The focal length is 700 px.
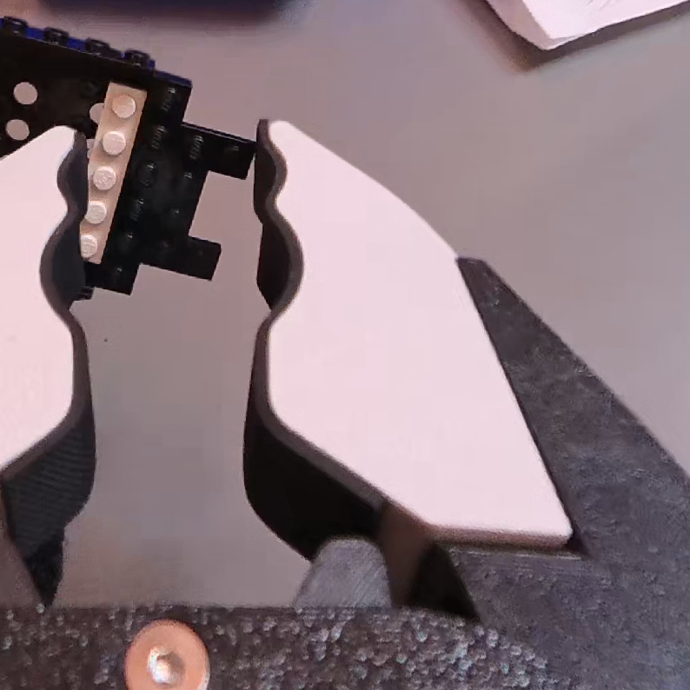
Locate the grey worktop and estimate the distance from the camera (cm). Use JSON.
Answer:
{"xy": [687, 247], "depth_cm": 22.5}

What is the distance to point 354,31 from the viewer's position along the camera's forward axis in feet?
0.919

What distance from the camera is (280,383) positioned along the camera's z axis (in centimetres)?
8.0

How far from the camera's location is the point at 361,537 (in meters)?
0.074

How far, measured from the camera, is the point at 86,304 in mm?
241

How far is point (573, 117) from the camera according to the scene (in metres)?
0.248

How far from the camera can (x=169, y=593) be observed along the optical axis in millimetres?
201

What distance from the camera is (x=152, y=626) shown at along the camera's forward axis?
56 millimetres
